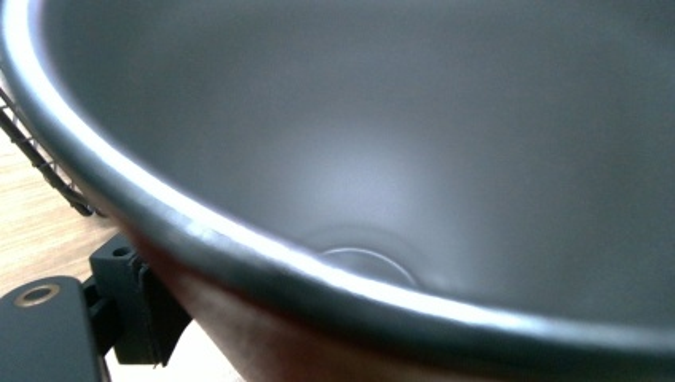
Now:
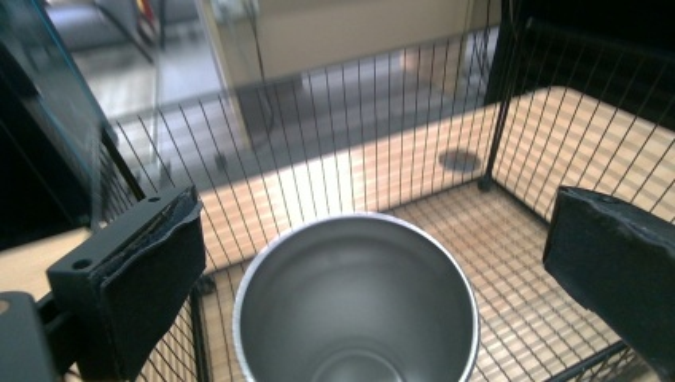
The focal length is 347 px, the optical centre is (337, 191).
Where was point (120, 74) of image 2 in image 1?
out of view
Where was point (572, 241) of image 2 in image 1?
on the gripper
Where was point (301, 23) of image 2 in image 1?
out of view
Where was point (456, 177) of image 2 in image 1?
out of view
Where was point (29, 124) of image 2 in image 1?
out of view
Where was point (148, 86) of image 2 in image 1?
out of view
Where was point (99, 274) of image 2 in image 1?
on the gripper
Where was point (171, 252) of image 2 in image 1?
on the gripper
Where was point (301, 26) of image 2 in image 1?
out of view
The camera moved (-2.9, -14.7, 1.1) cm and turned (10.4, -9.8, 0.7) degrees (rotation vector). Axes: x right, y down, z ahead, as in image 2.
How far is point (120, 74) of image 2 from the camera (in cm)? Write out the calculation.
Same point in image 1: out of view, so can't triangulate
Depth: about 237.3 cm
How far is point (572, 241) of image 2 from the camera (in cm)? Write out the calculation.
Same point in image 1: it moves with the camera, so can't triangulate
Depth: about 7.7 cm
